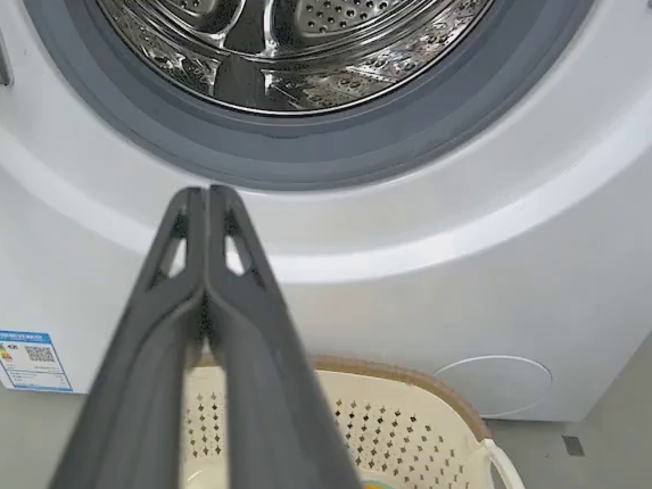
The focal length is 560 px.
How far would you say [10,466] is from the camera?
56.1cm

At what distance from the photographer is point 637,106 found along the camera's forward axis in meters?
0.373

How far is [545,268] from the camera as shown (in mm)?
456

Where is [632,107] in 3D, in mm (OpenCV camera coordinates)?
(188, -86, 374)

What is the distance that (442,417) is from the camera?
20.00 inches

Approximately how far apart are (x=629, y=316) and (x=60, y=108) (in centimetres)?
47.2

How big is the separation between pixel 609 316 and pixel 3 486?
1.923 ft

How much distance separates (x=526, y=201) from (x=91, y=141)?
315mm

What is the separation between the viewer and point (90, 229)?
413mm

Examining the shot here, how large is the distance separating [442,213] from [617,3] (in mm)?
175

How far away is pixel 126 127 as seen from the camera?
370 mm

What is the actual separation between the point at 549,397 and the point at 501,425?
81mm

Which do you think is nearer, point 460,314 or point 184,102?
point 184,102

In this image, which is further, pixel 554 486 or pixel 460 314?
pixel 554 486

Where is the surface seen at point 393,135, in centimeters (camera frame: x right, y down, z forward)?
(4.5, -7.6, 39.7)

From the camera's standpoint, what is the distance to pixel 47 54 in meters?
0.328

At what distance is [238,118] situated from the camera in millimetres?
450

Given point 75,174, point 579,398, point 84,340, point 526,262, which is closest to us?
point 75,174

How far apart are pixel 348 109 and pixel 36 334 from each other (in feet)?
1.186

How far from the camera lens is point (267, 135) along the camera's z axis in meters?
0.441

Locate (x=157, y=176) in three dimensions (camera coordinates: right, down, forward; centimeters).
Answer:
(-12.7, -5.0, 40.4)

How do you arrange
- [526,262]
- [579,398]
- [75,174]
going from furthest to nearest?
[579,398] > [526,262] > [75,174]
